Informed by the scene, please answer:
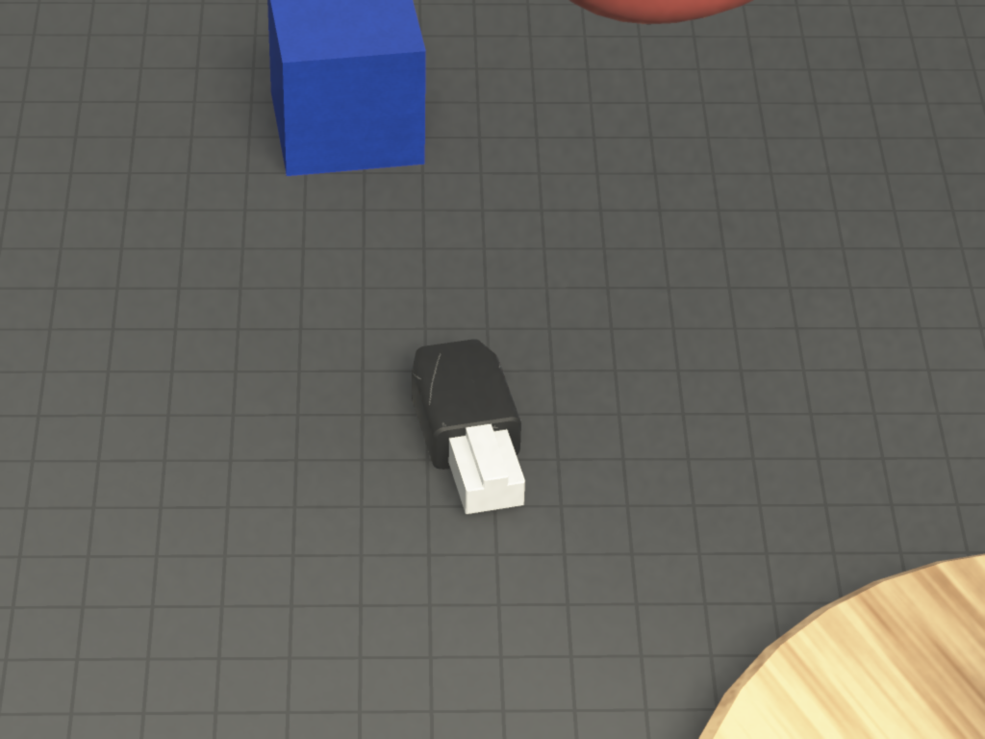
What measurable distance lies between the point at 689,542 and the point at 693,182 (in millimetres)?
111

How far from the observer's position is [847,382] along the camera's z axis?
0.567m

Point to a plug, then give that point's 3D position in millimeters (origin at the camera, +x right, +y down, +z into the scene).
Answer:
(469, 421), at (-4, 10, 539)

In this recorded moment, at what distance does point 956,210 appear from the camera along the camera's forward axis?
0.609 m

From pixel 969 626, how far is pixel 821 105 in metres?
0.174

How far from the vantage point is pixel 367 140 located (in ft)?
1.998

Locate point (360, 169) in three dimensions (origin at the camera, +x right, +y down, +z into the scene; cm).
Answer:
(-2.9, -4.4, 61.4)

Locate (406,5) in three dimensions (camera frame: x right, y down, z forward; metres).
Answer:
(-0.019, -0.080, 0.608)

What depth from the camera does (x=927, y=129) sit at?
630 millimetres

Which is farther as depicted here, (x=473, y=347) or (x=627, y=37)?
(x=627, y=37)

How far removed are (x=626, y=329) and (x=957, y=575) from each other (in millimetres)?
101

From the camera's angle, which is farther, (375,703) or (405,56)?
(405,56)

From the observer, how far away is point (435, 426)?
0.538 m

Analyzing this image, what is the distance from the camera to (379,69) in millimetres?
596

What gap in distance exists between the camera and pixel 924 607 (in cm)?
50.2

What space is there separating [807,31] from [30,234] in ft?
0.632

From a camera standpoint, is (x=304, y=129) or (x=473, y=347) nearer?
(x=473, y=347)

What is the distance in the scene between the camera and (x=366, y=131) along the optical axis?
1.992 feet
